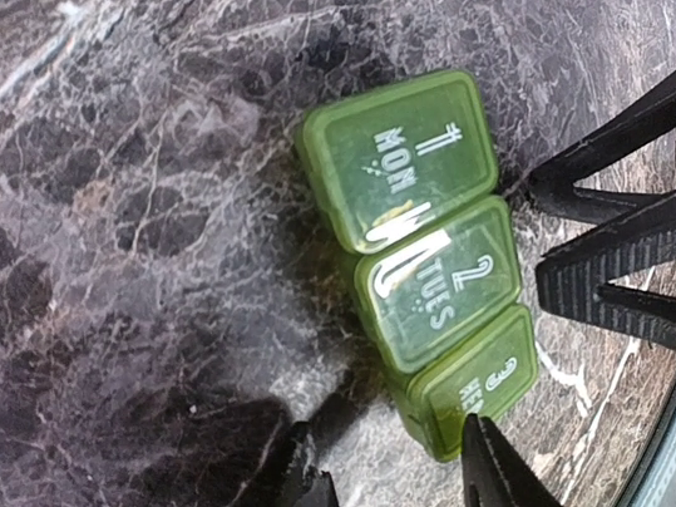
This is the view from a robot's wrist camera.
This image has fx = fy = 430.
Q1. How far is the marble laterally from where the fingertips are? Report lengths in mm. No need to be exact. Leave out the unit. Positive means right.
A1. -46

